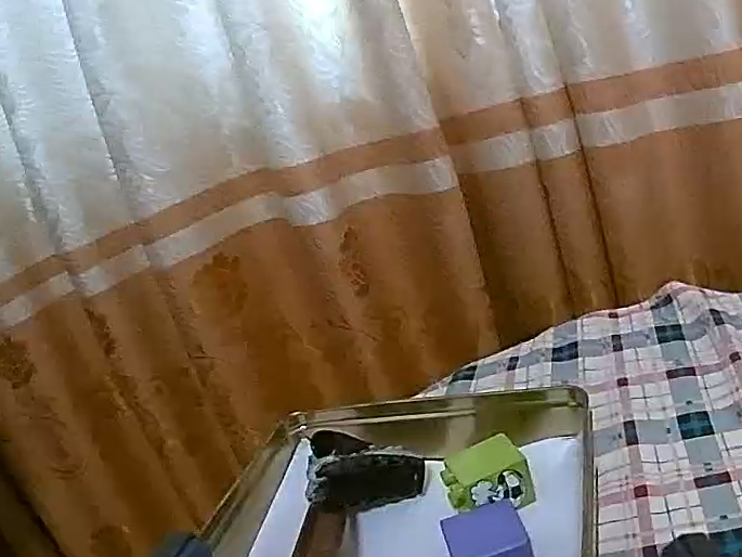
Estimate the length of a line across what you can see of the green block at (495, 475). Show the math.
Physical size ≈ 4.5 cm
Edge pixels: (447, 494), (526, 464)
Apparent size = √((526 − 447)² + (494 − 464)²) = 85 px
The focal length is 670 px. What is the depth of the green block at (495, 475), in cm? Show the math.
Distance = focal length × physical size ÷ apparent size = 670 × 4.5 ÷ 85 = 35.5 cm
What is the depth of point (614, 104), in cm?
59.5
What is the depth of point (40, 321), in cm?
85.7
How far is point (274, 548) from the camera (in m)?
0.37
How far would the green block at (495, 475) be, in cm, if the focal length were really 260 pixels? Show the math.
Distance = focal length × physical size ÷ apparent size = 260 × 4.5 ÷ 85 = 13.8 cm
